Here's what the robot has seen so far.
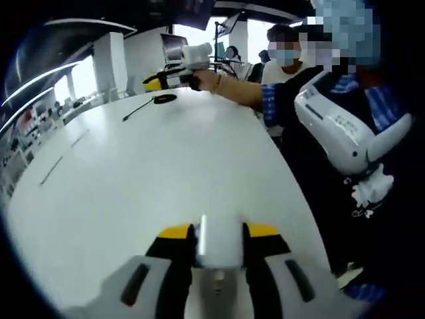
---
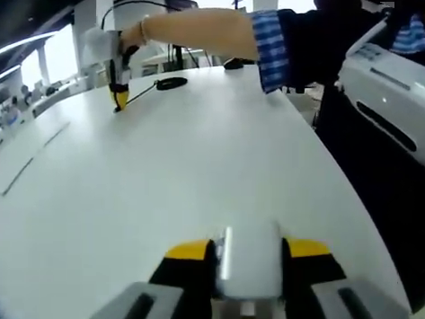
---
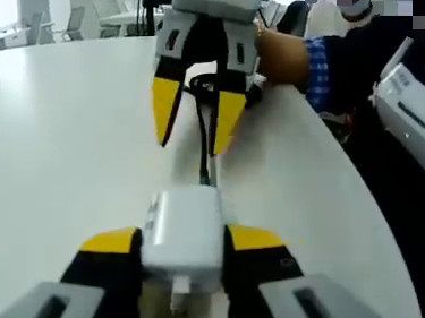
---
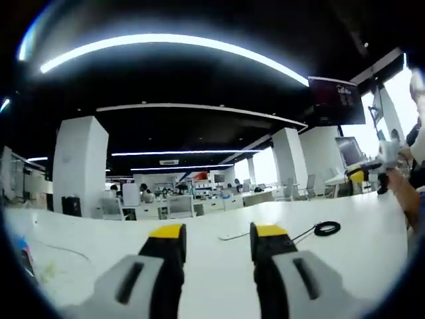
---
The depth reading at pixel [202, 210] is 240 centimeters.
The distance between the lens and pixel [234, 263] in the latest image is 28 centimeters.
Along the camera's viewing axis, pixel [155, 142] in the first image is 25 centimeters out.
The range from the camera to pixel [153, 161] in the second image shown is 22 centimeters.
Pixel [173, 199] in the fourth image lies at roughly 219 centimeters from the camera.
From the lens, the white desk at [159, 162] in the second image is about 22 centimeters away.
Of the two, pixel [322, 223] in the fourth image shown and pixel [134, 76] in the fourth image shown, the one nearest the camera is pixel [322, 223] in the fourth image shown.
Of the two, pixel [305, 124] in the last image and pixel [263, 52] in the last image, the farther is pixel [305, 124] in the last image.
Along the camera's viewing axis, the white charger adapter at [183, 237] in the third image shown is 9 centimeters out.
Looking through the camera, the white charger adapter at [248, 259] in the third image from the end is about 8 centimeters away.
